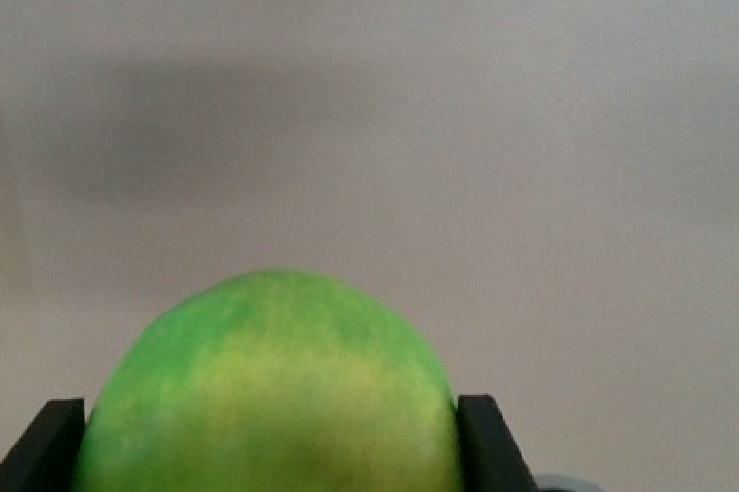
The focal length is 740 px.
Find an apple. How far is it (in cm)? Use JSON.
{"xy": [270, 447], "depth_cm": 12.0}
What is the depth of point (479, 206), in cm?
40.8
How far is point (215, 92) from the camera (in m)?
0.396
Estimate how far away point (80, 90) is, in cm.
40.3
